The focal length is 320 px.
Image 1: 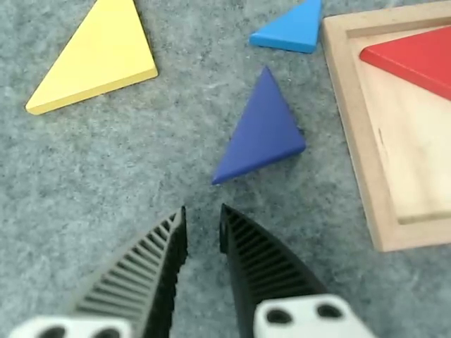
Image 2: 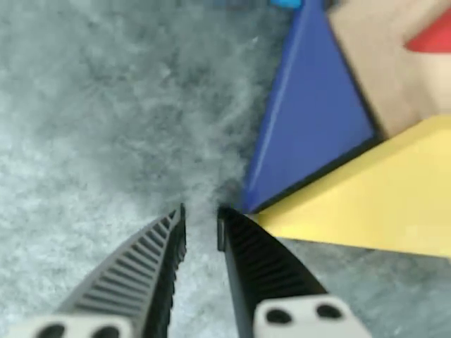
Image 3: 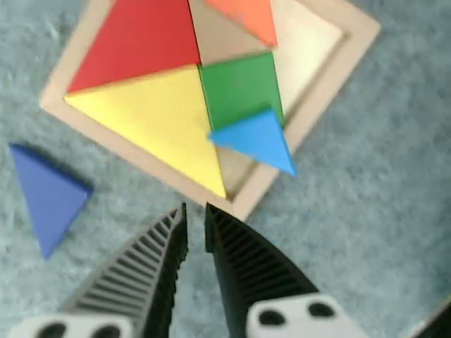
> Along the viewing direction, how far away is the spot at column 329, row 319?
That's 0.073 meters.
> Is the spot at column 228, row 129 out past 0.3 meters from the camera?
No.
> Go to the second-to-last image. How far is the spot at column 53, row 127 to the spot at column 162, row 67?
Roughly 0.039 meters.
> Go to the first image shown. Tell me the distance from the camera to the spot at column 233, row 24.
0.171 meters from the camera.
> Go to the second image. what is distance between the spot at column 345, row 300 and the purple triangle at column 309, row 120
It's about 0.090 meters.
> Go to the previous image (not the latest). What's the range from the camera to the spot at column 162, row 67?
That's 0.092 meters.
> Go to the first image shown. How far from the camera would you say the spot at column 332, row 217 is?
Roughly 0.144 meters from the viewpoint.
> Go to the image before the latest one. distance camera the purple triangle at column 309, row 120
That's 0.102 meters.
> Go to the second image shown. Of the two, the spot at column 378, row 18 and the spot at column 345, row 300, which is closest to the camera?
Should be the spot at column 378, row 18.
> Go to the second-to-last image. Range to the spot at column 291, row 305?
I'd estimate 0.075 meters.
